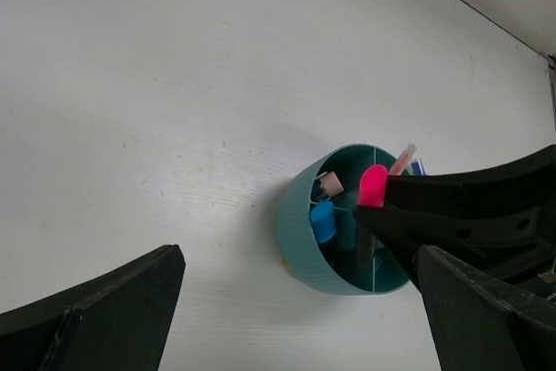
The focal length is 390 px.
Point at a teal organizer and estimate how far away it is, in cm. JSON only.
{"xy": [299, 233], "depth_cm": 35.8}
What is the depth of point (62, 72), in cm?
35.2
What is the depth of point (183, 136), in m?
0.40
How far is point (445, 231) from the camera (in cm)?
22.5
